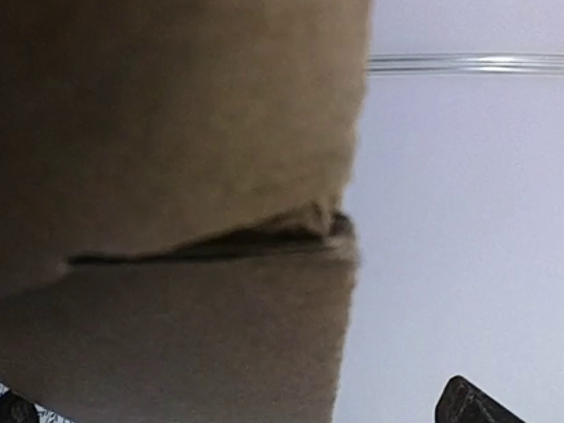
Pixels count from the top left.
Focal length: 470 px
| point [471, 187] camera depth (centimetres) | 81.5 |
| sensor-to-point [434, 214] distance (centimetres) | 80.9 |
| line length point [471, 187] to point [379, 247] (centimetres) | 20.6 |
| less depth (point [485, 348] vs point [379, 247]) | point [485, 348] |
